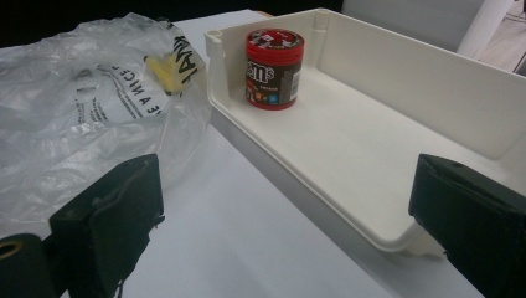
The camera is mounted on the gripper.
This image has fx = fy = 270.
What's your best estimate of how long the red candy tin is? Report lengths in cm. A rough figure will do. Don't use digits. Nine centimetres
